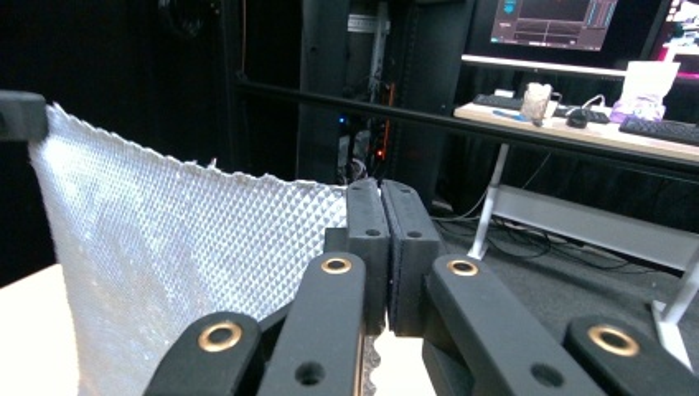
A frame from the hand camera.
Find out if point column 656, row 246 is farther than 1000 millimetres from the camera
yes

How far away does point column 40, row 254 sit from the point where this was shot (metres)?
1.050 metres

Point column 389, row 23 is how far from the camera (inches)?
74.0 inches

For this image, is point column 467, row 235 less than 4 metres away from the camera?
yes

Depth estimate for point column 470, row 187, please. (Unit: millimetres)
1936 millimetres

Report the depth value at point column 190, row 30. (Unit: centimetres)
119.8 centimetres

